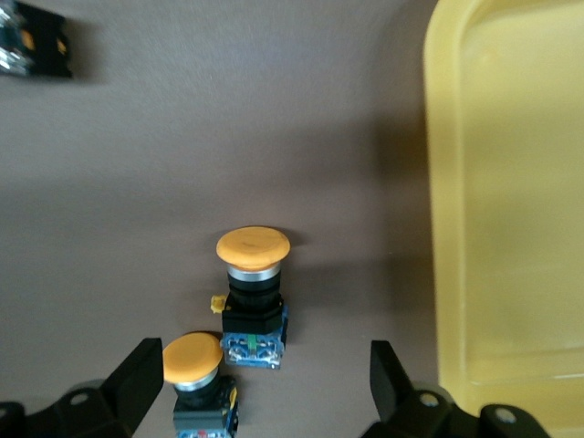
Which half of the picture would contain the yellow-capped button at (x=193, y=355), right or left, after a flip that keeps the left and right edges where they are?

left

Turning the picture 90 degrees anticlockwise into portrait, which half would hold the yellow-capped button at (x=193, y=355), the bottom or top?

bottom

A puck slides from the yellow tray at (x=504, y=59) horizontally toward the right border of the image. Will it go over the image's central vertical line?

no

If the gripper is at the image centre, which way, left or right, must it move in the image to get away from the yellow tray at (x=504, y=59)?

left

